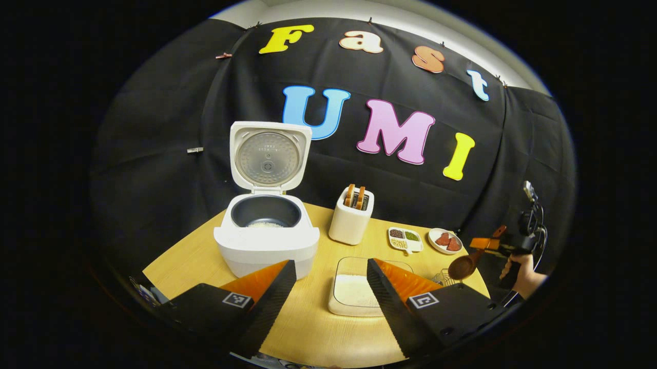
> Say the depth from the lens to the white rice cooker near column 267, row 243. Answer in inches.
Roughly 10.9 inches.
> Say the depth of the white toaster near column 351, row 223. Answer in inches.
Roughly 20.5 inches.
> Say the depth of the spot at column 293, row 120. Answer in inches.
Roughly 28.2 inches.
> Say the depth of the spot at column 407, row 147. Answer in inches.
Roughly 27.4 inches.
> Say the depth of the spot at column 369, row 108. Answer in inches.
Roughly 25.9 inches.
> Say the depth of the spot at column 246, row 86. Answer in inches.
Roughly 25.3 inches.
